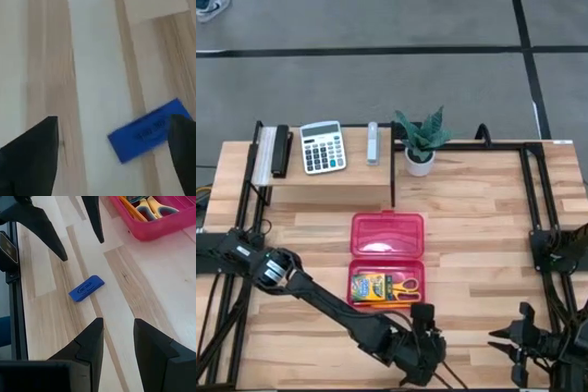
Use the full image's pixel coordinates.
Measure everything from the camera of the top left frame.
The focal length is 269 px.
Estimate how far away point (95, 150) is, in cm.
17.0
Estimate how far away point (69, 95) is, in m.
0.19
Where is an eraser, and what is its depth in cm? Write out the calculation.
Pixel: (149, 131)
Edge pixels: (114, 149), (187, 111)
Size in the image = sqrt((187 - 114)^2 + (149 - 111)^2) = 82 px
True size ≈ 5.0 cm
Depth = focal length * true size / size in the image = 269 * 5.0 / 82 = 16.4 cm
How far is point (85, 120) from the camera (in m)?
0.18
